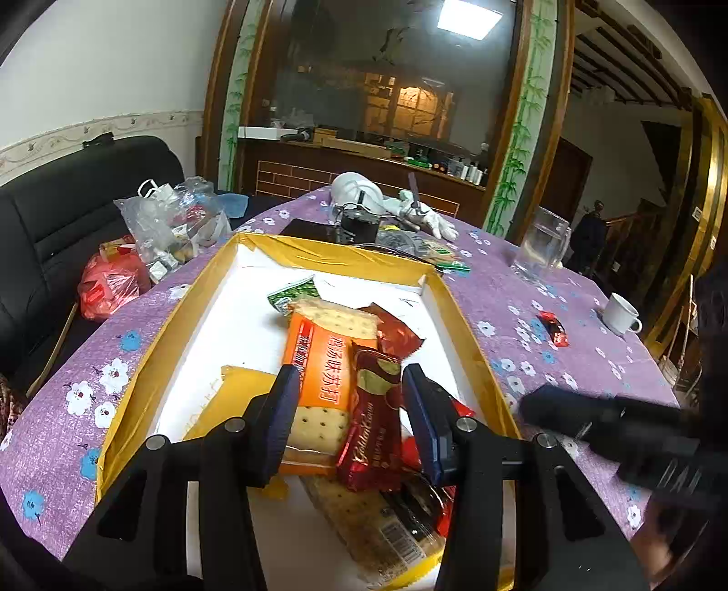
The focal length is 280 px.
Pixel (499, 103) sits 39 inches from the camera.
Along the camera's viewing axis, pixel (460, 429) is 3 inches out.
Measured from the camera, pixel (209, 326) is 8 inches away.
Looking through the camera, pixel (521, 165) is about 44 inches away.
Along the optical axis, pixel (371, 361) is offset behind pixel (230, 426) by 3 inches.
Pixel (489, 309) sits 14 inches from the camera.
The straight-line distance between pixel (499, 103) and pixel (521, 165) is 14 inches.
